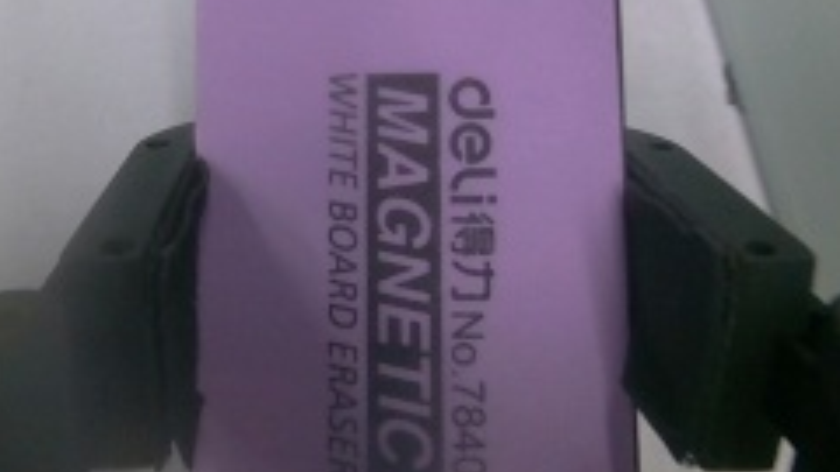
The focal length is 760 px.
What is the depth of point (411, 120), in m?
0.09
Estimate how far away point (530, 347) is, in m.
0.08
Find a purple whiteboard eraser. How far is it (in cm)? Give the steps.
Location: (418, 421)
Endpoints: (211, 180), (621, 180)
Apparent size = 621 - 211 = 410 px
Actual size ~ 4.6 cm
Distance from the camera = focal length * actual size / apparent size = 760 * 4.6 / 410 = 8.5 cm
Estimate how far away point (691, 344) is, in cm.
7.3
